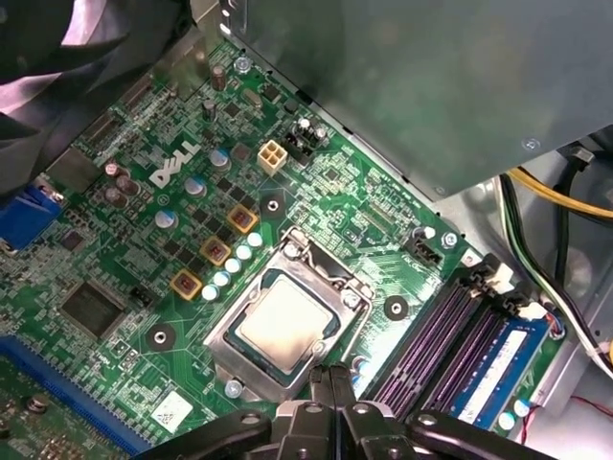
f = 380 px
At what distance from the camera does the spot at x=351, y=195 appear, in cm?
18.4 cm.
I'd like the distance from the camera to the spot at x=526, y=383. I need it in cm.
18.4 cm.
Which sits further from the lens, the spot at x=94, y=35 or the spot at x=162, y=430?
The spot at x=162, y=430.
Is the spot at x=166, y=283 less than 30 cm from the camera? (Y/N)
Y.
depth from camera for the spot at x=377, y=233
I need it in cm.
18.3 cm.
